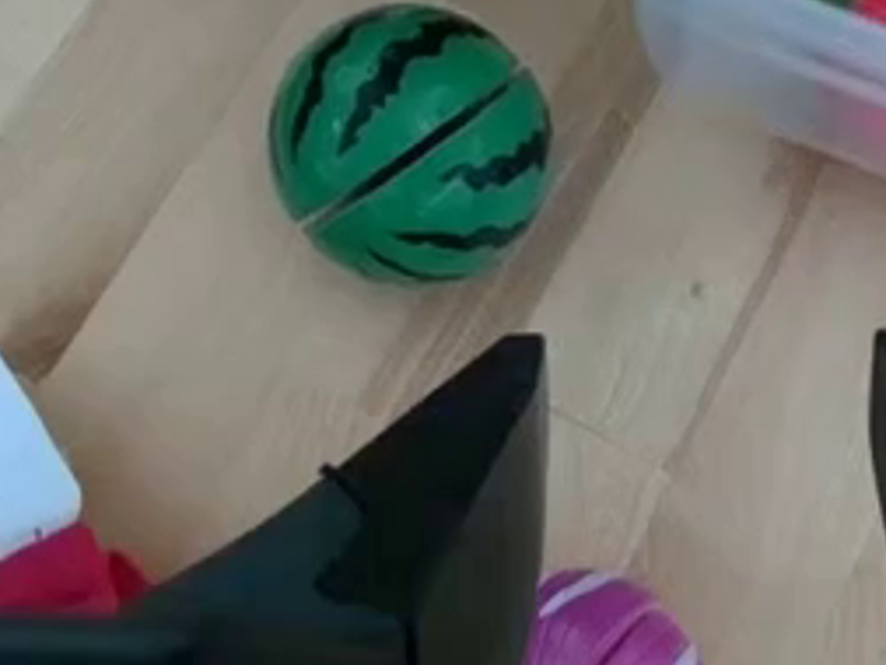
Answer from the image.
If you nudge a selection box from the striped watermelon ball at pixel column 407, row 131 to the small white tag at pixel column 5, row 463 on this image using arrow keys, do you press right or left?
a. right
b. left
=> b
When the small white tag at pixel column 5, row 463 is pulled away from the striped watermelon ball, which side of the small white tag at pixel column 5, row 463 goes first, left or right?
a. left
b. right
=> a
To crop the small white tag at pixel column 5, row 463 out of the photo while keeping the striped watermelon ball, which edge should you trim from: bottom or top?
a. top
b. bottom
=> b
